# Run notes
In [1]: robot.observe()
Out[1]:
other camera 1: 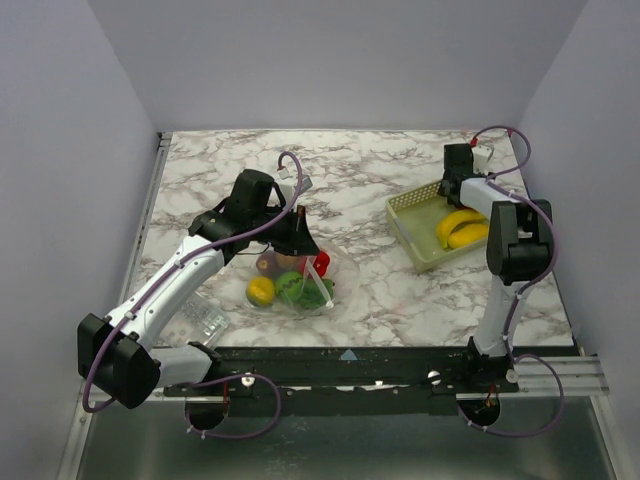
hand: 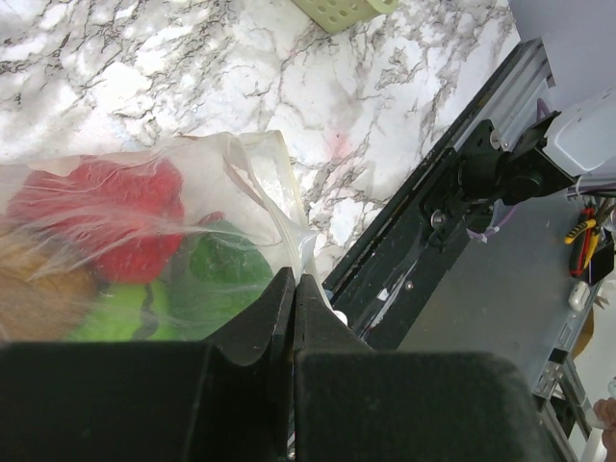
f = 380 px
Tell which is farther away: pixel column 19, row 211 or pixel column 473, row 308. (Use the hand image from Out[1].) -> Pixel column 473, row 308
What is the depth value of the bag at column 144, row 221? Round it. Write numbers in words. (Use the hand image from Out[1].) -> Eleven inches
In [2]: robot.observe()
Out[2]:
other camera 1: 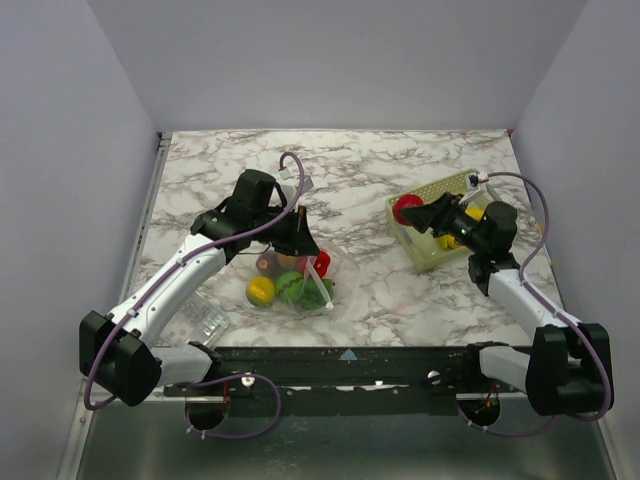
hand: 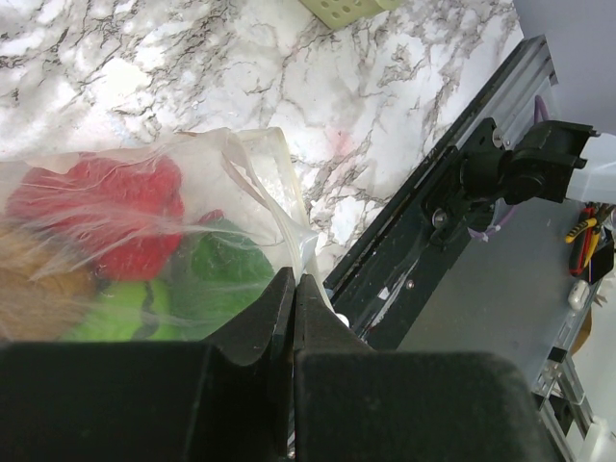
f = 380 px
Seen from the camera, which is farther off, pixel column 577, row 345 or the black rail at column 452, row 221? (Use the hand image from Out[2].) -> Pixel column 577, row 345
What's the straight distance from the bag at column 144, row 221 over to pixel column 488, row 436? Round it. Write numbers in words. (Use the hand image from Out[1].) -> Eleven inches
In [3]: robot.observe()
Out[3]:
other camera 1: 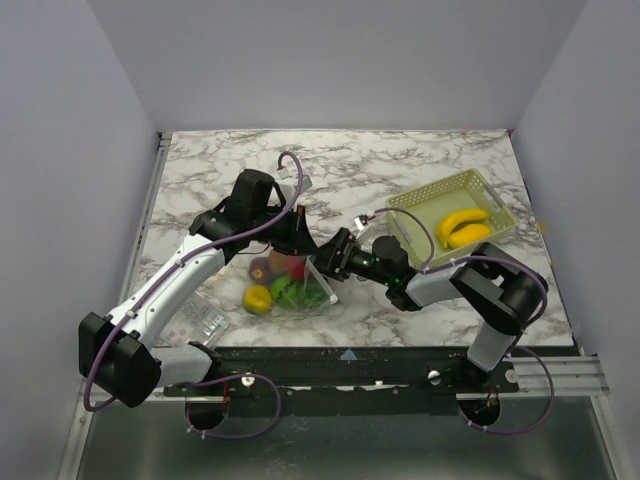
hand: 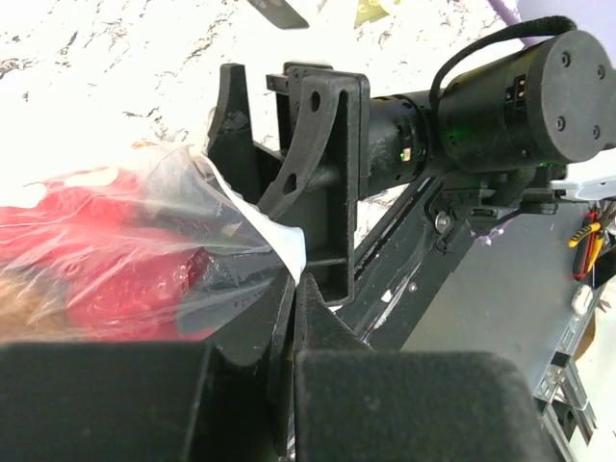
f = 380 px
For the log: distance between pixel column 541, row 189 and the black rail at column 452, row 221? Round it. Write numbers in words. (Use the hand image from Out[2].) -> Five inches
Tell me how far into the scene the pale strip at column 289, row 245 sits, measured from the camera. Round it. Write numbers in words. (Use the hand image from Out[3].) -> Six inches
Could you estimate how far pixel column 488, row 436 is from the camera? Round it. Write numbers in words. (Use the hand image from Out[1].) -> One inch
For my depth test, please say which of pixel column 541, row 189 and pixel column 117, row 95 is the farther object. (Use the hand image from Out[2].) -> Pixel column 541, row 189
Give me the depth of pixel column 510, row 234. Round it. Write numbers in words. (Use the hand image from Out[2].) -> Twenty-four inches
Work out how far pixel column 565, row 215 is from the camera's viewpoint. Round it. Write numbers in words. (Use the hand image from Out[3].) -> Twenty-nine inches
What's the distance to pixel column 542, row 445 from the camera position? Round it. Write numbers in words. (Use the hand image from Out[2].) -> One inch
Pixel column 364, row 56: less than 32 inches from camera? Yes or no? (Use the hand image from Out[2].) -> Yes
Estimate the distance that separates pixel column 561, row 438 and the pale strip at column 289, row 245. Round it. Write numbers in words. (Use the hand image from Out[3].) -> Thirty-six inches
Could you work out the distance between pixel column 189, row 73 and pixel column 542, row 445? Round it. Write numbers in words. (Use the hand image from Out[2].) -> Thirteen inches
